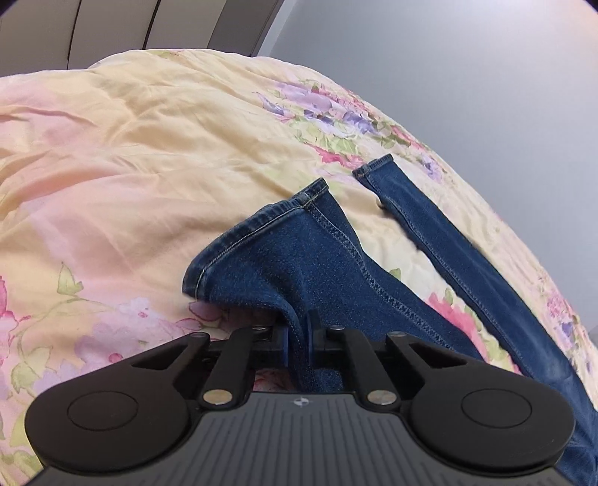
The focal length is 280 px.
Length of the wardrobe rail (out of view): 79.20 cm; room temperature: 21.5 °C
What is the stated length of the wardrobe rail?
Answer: The stated length of the wardrobe rail is 79.20 cm.
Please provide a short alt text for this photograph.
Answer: A robotic gripper is positioned at the leg of a pair of blue jeans on a floral bed cover.
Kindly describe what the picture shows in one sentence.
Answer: The picture shows a dark gripper in the foreground reaching towards a pair of blue denim jeans laid on a cream bed cover with pink and purple flowers, with a plain grey wall behind.
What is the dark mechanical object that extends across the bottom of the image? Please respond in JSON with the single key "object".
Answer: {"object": "gripper"}
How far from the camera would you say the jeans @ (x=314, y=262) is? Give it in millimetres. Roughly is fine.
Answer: 199
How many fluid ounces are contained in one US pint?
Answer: 16 US fluid ounces
